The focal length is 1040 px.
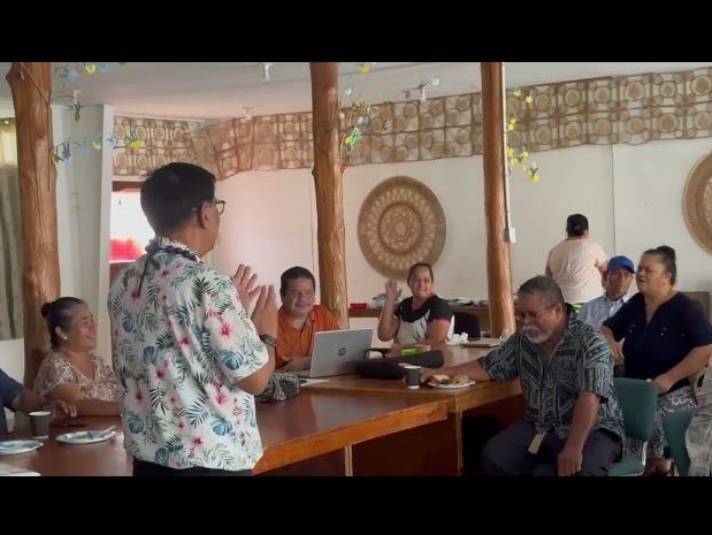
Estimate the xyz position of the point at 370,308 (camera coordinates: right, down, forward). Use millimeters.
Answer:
(133, 369, 9288)

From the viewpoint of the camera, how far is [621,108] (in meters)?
8.51

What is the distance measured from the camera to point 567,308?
4381 millimetres

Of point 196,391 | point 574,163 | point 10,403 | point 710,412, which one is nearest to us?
point 196,391

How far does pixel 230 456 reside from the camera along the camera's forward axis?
8.65 ft

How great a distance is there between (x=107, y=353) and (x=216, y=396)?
727 centimetres

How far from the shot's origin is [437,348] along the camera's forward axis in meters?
5.91

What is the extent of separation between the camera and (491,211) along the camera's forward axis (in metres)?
7.53

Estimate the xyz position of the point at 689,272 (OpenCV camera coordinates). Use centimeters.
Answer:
(266, 4, 830)

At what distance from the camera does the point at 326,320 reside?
553 cm

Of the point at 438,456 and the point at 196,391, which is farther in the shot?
the point at 438,456

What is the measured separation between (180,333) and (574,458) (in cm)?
204

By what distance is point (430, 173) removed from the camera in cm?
973

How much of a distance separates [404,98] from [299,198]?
1783mm

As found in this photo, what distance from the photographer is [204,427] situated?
2609mm

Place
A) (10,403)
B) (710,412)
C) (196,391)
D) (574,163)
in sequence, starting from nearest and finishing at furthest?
(196,391) < (710,412) < (10,403) < (574,163)

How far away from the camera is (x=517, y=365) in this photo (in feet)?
15.1

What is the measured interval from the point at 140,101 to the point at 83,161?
735 millimetres

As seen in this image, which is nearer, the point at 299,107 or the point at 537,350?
the point at 537,350

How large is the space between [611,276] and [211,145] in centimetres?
573

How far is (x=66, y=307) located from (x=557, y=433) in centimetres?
215

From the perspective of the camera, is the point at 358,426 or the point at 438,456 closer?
the point at 358,426

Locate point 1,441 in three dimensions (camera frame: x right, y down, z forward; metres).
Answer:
(-1.22, 0.60, 3.59)
